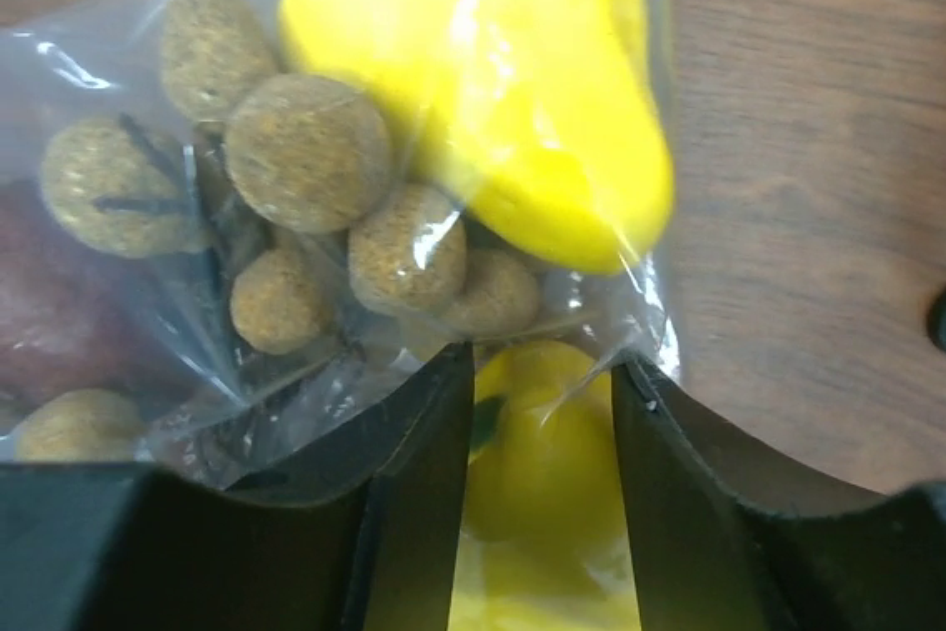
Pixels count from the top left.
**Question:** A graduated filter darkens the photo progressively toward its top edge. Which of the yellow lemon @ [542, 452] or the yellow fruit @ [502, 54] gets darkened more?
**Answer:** The yellow fruit.

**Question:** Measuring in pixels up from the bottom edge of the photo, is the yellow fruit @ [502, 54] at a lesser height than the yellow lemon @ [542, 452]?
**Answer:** No.

